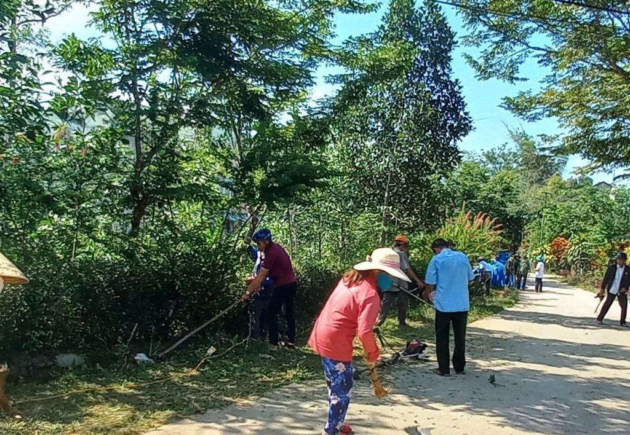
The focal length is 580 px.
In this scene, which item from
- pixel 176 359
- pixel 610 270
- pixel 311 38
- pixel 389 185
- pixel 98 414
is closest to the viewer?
pixel 98 414

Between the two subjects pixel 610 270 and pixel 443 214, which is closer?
pixel 610 270

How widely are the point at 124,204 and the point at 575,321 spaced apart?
10.4m

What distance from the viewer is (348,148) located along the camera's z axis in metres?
14.7

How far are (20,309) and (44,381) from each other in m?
0.75

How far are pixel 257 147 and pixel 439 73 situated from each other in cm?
1006

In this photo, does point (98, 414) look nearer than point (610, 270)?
Yes

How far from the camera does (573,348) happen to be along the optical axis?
363 inches

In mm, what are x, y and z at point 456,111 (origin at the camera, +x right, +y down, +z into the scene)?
(4123, -3078, 16700)

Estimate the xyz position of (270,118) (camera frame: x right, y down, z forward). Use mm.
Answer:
(-649, -1494, 9080)

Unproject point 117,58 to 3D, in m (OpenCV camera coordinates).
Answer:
(-2.39, -1.94, 7.58)

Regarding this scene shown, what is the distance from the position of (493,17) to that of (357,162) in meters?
4.96

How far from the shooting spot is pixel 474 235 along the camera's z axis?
16779mm

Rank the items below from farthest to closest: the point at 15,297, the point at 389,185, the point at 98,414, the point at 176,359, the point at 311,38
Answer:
the point at 389,185, the point at 311,38, the point at 176,359, the point at 15,297, the point at 98,414

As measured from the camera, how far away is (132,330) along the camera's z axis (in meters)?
7.07

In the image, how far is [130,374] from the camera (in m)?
6.41

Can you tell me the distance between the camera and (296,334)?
30.2 feet

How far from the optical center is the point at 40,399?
542 centimetres

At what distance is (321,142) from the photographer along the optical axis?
9.79 metres

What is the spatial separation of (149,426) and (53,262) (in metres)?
2.62

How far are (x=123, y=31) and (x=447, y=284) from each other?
206 inches

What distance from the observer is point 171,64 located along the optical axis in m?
7.84

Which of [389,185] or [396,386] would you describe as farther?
[389,185]
